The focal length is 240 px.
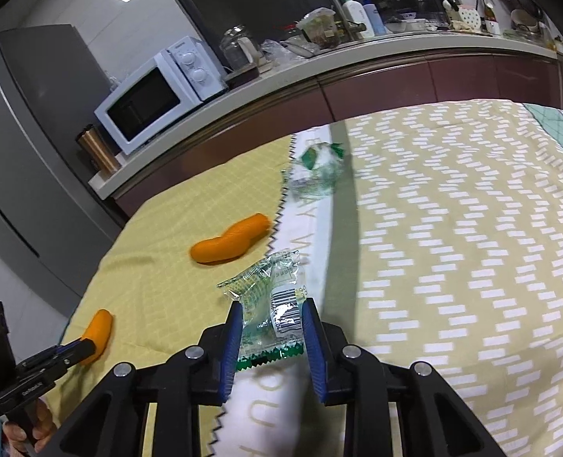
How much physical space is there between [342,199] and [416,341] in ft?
0.433

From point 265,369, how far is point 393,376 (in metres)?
0.082

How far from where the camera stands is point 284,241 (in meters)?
0.195

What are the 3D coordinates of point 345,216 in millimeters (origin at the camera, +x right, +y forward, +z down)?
(50, 186, -10)

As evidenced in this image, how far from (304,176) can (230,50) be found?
94.3 cm

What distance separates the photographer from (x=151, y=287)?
0.228 m

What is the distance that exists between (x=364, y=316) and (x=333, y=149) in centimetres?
14.7

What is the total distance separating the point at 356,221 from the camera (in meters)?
0.176

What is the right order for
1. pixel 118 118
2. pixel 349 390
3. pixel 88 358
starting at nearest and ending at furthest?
pixel 349 390 → pixel 88 358 → pixel 118 118

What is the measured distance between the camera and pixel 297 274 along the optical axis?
0.138 m

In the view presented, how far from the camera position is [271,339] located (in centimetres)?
10.9

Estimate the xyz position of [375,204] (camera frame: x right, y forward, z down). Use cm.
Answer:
(7.4, 18.1, -2.0)

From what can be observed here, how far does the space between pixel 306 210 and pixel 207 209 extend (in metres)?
0.142

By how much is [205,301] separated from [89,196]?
73.7 cm

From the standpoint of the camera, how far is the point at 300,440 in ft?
0.276

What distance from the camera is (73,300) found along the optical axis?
0.849 metres

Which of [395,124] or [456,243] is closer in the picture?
[456,243]

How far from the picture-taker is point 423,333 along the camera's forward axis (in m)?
0.100

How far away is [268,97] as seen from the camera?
540 mm

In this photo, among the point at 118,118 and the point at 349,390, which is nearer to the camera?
the point at 349,390

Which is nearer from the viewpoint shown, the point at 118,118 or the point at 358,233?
the point at 358,233

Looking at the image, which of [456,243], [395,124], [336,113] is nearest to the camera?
[456,243]

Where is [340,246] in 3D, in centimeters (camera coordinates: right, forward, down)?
(4.2, 16.7, 1.2)
